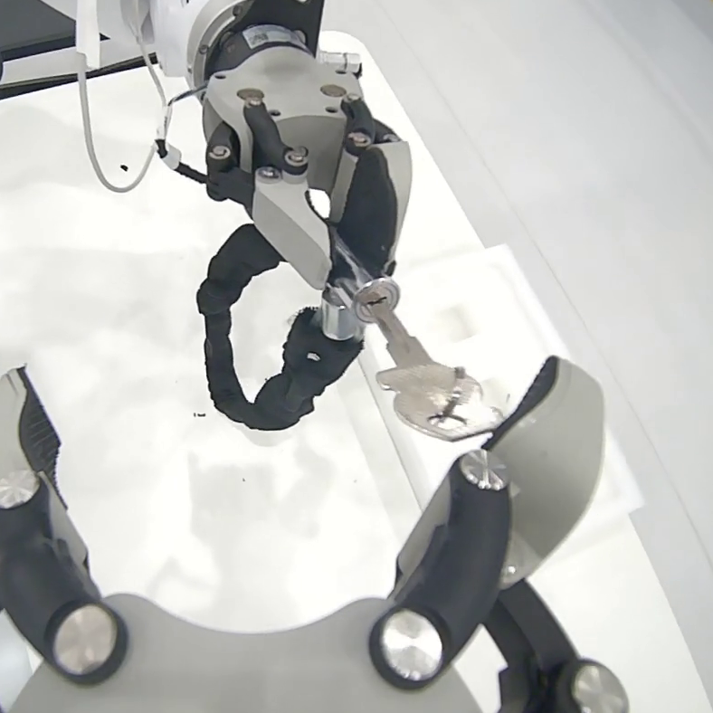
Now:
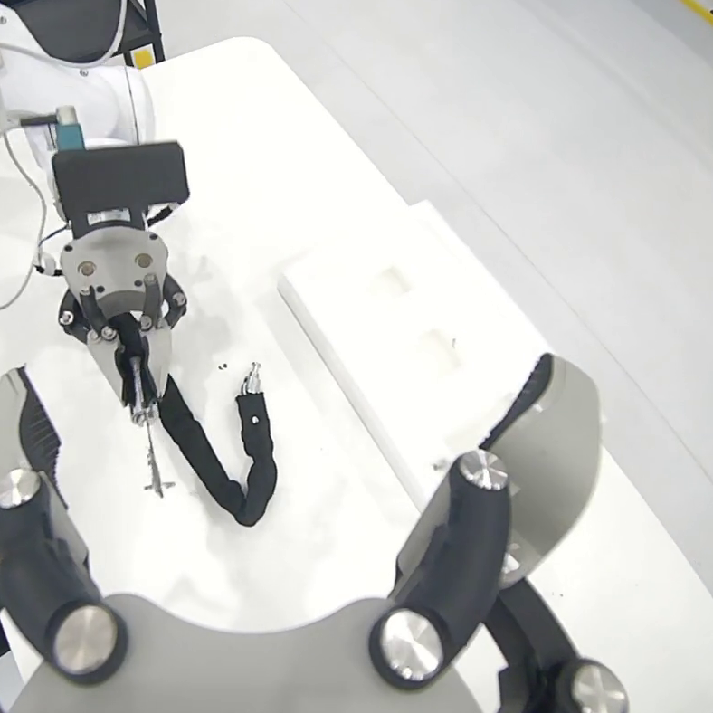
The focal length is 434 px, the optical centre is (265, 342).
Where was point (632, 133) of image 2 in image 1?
[697, 190]
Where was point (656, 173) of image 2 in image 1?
out of view
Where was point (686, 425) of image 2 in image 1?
[693, 497]
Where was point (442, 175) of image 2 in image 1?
[499, 200]
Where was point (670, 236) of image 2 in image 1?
out of view
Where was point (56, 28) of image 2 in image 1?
out of view
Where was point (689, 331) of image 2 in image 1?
out of view
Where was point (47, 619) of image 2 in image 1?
on the gripper
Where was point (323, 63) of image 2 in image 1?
[397, 61]
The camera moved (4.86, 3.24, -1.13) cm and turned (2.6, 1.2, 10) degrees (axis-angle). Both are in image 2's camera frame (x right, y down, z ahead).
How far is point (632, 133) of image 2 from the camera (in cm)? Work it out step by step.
Match in image 1: (697, 190)
Lens distortion: too large to triangulate
Estimated depth ≈ 141.3 cm
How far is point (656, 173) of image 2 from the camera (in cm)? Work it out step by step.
Match in image 1: out of view, so can't triangulate
Estimated depth ≈ 135.2 cm
